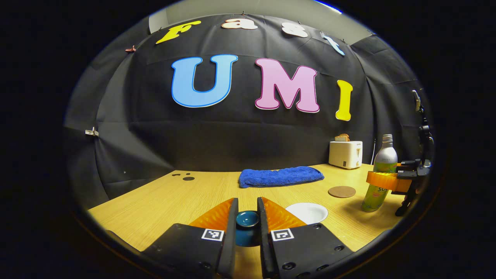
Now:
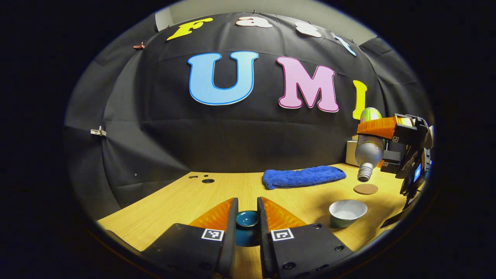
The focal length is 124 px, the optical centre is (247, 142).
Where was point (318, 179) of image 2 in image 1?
[292, 179]
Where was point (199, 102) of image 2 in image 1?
[180, 105]
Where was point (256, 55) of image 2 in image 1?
[236, 57]
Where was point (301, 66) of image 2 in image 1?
[280, 67]
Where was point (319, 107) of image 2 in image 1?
[298, 108]
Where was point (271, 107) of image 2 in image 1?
[248, 108]
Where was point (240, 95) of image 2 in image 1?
[217, 97]
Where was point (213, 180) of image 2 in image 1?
[193, 178]
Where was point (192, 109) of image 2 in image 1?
[174, 111]
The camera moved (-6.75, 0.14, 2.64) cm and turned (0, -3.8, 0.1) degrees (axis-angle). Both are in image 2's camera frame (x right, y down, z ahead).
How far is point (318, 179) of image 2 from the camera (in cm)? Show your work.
Match in image 1: (292, 179)
Lens distortion: too large to triangulate
Depth by eye ≈ 39.9 cm
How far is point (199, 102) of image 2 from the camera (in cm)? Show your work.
Match in image 1: (180, 105)
Lens distortion: too large to triangulate
Depth by eye ≈ 48.7 cm
